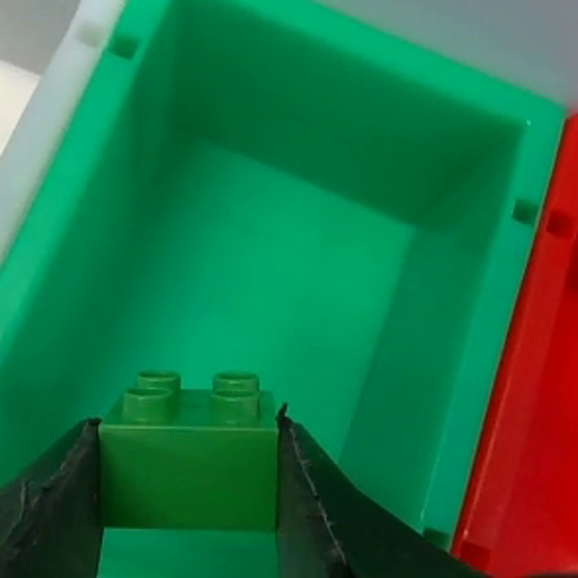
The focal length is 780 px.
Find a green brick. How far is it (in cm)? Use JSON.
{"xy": [185, 453], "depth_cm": 13.5}
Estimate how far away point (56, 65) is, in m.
0.19
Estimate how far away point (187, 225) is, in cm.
26.7
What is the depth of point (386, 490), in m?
0.21
